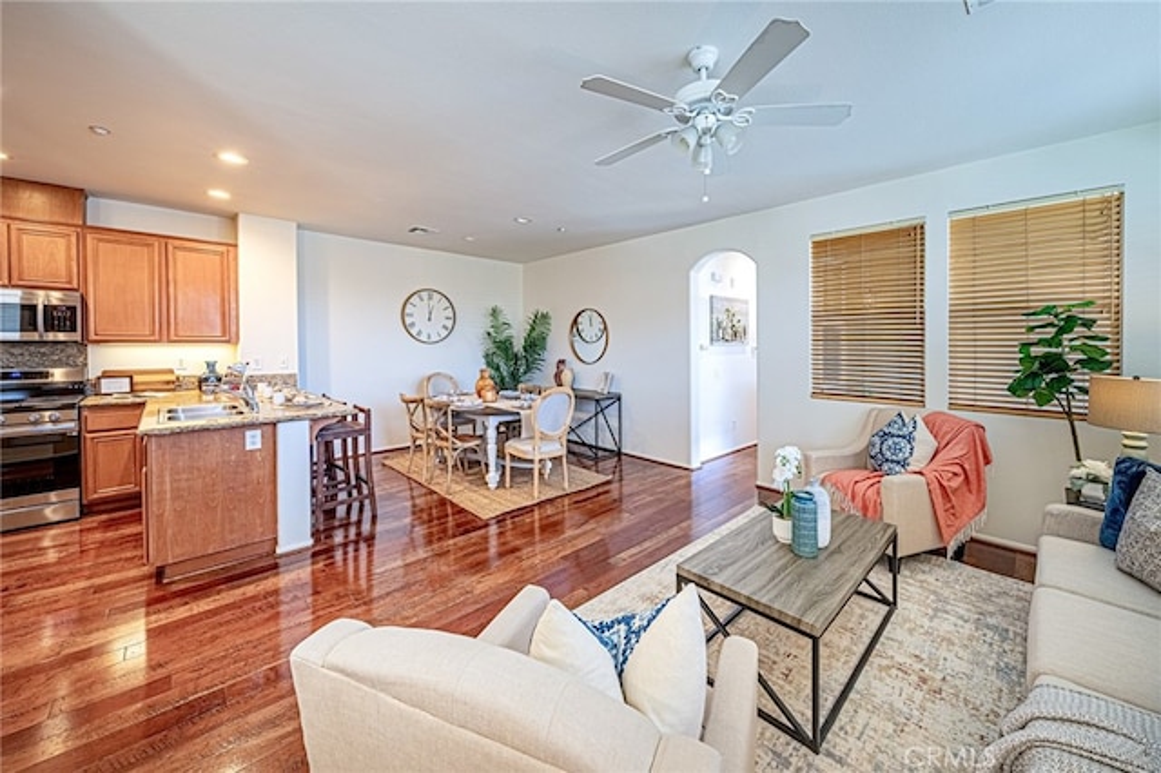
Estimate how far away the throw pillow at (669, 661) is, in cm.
96.0
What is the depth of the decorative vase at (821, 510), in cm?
210.1
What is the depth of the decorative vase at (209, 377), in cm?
444.9
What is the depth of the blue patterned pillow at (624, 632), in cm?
109.5
